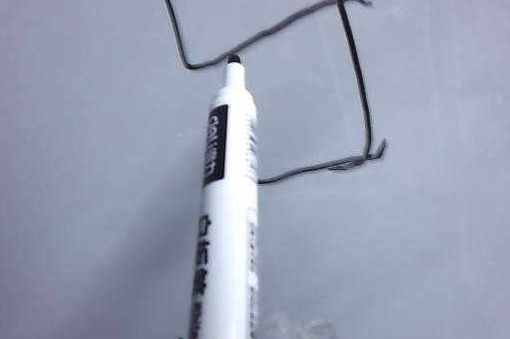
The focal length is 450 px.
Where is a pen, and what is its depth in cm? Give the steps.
Pixel: (224, 233)
Opposite edges: (198, 233), (255, 239)
Span in the image = √((255 − 198)² + (239 − 233)²) = 57 px
Real span ≈ 1.4 cm
Depth = focal length × real span ÷ span in the image = 450 × 1.4 ÷ 57 = 11.1 cm
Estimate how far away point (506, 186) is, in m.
0.206
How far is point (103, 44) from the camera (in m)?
0.225
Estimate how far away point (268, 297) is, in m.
0.290
